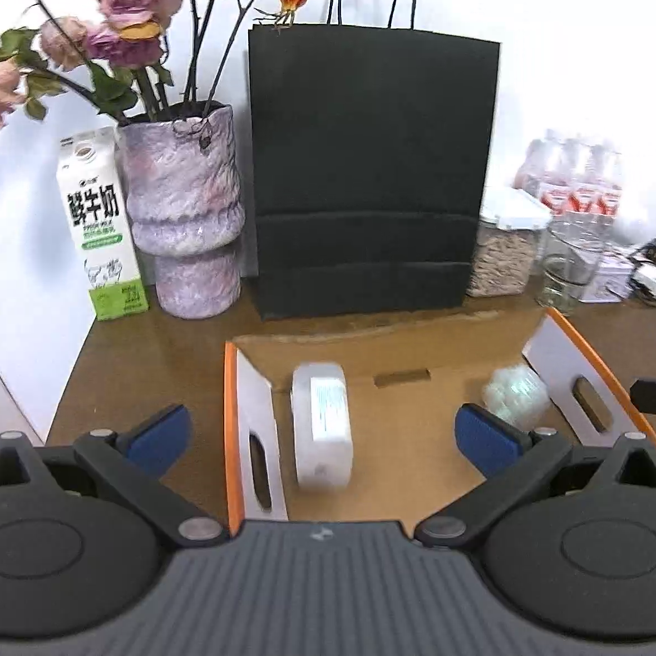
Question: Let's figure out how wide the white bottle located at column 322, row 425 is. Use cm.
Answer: 4.2

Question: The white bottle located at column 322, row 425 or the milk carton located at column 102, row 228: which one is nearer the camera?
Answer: white bottle

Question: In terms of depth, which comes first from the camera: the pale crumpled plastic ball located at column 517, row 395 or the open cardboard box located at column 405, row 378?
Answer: pale crumpled plastic ball

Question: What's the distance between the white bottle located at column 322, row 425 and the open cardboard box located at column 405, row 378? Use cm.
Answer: 14.8

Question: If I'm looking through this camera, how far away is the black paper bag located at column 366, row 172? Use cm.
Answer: 41.7

